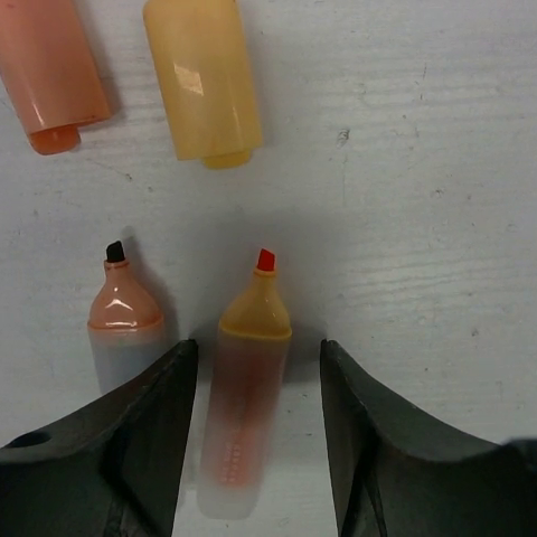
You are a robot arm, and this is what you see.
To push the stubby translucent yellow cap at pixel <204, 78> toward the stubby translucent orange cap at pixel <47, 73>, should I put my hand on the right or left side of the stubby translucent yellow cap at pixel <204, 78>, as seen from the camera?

Right.

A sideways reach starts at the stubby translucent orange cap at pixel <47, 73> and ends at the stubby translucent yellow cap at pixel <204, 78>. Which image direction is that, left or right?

Right.

